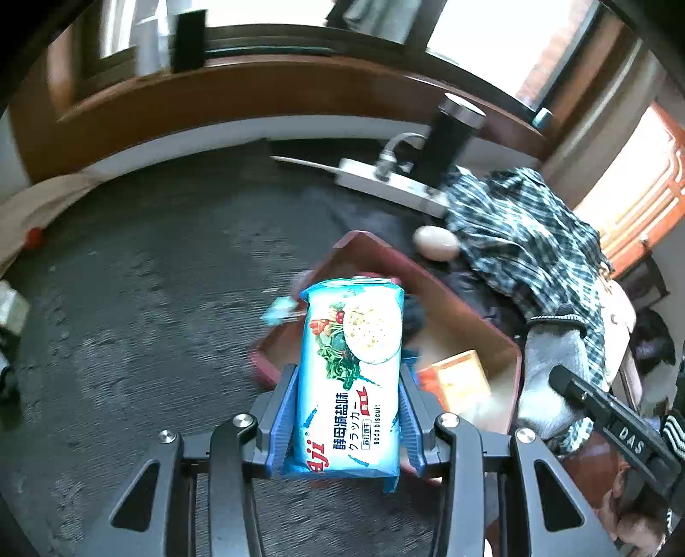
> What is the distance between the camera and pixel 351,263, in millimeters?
Pixel 351,263 sits about 313 millimeters away.
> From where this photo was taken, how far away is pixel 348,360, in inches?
Roughly 4.0 inches.
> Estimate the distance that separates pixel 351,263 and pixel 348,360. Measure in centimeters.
About 22.2 centimeters apart.
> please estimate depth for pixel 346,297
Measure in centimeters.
11.1 centimeters.
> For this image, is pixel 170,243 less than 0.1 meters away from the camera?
no
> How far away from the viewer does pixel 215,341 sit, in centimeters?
23.8 centimeters.
